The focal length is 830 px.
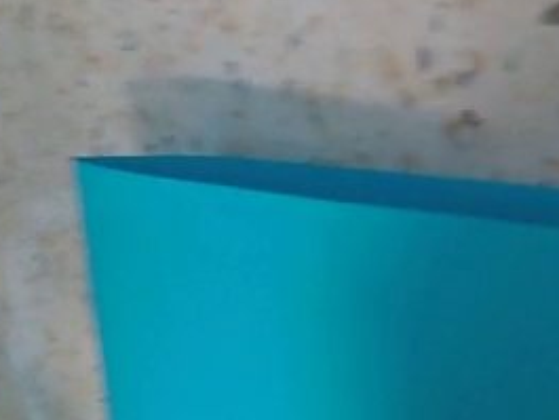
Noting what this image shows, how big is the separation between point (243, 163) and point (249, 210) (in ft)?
0.044

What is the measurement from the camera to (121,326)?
127 millimetres

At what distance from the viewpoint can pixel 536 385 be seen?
7.2 cm

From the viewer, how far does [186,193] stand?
108mm

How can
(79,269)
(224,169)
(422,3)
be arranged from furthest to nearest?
(79,269) → (224,169) → (422,3)

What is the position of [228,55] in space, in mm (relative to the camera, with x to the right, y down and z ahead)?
(-6, -20, 113)

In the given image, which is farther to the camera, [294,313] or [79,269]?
[79,269]

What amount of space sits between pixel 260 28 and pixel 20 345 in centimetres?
11.3

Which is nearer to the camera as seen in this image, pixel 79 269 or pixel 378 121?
pixel 378 121

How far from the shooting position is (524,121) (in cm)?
7.9

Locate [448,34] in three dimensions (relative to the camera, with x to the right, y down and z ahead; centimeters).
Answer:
(1.7, -1.7, 8.4)

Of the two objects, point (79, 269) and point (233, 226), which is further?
point (79, 269)

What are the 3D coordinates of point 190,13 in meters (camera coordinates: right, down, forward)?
(-0.011, -0.026, 0.118)

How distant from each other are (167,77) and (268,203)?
0.037 m

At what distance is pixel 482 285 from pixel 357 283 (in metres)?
0.016

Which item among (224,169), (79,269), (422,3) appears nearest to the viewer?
(422,3)

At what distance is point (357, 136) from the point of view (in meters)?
0.097

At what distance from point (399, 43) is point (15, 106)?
9.9 cm

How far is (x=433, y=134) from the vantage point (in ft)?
0.288

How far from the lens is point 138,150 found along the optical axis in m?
0.135

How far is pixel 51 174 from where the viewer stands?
16.1cm

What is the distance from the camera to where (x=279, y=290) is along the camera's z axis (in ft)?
0.319
